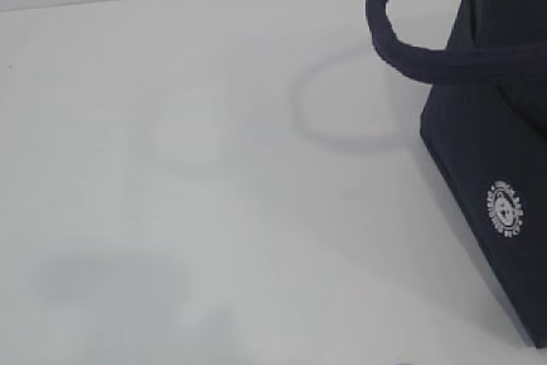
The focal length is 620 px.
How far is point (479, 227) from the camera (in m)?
0.441
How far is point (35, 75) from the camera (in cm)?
60.6
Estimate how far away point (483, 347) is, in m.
0.403
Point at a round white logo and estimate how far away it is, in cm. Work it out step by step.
Pixel: (506, 211)
Opposite edges: (492, 184), (517, 234)
Apparent size = √((517 − 492)² + (234 − 184)²) = 56 px
Physical size ≈ 3.7 cm
Distance = focal length × physical size ÷ apparent size = 620 × 3.7 ÷ 56 = 41.0 cm
